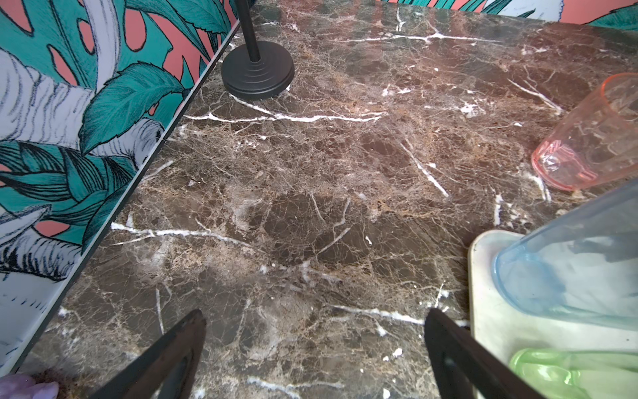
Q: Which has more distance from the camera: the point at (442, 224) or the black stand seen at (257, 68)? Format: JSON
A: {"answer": "black stand seen at (257, 68)"}
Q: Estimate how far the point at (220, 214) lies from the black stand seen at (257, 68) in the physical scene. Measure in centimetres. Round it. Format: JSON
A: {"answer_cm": 21}
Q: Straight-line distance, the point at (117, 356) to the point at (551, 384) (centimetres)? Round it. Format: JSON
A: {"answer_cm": 37}
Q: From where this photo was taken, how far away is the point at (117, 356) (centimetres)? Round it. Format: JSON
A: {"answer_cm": 20}
